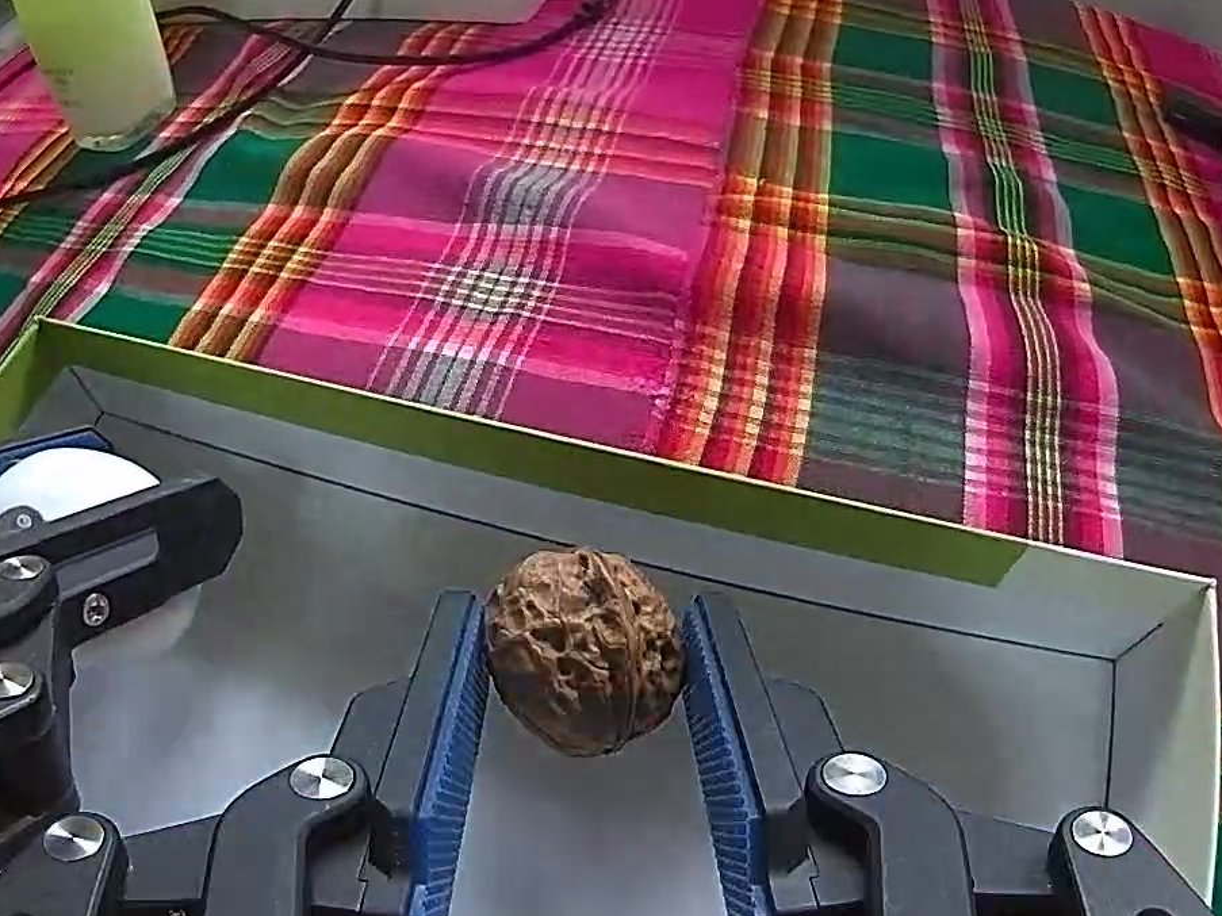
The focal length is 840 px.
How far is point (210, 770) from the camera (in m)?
0.14
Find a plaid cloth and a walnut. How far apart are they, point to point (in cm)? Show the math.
Plaid cloth: pixel (855, 225), depth ≈ 21.1 cm
Walnut: pixel (585, 647), depth ≈ 10.5 cm
Offset across the image ≈ 10.9 cm
Depth offset = 21.1 - 10.5 = 10.6 cm
Straight-line distance = √(offset across the image² + depth offset²) = √(10.9² + 10.6²) = 15.2 cm
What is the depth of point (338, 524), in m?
0.16
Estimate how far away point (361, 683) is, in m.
0.14
